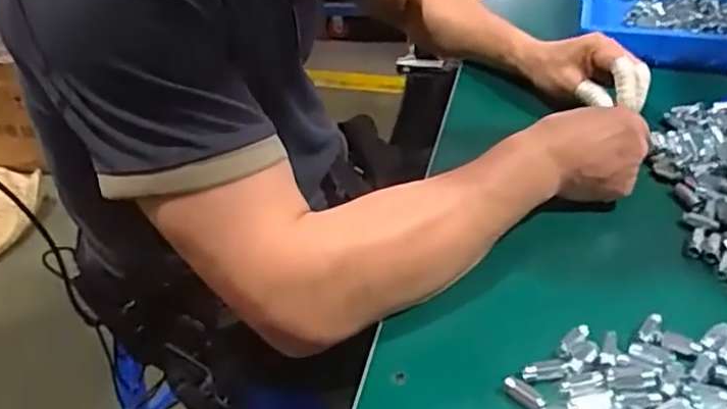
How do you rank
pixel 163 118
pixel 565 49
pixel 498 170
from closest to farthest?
pixel 163 118 < pixel 498 170 < pixel 565 49

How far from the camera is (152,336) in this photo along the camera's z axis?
2.434 ft

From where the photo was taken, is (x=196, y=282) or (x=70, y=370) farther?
(x=70, y=370)

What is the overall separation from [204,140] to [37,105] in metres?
0.202

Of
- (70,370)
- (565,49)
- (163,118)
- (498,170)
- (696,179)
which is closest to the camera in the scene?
(163,118)

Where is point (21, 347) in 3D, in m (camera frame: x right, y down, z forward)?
(-0.739, 0.304, 1.543)

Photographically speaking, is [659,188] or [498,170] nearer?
[498,170]

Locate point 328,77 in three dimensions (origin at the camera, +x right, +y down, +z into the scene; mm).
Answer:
(-119, -443, 2351)

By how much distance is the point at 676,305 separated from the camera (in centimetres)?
50.7

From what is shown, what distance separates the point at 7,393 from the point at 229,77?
132.8 cm

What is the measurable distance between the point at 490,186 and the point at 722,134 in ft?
0.871

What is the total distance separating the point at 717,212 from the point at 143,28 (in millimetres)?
467

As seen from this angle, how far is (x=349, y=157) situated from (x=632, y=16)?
41.3 cm

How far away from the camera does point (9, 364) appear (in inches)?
60.30

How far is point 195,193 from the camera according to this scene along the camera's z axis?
445 millimetres

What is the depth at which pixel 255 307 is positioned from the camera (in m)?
0.455

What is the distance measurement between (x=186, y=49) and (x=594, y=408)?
34.0 cm

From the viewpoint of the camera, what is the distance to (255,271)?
17.69 inches

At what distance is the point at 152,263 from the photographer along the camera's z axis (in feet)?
2.256

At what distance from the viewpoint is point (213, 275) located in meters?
0.456

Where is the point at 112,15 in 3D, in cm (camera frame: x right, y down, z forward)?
(-15.6, -11.8, 42.4)

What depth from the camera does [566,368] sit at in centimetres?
45.1

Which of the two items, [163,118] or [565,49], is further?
[565,49]
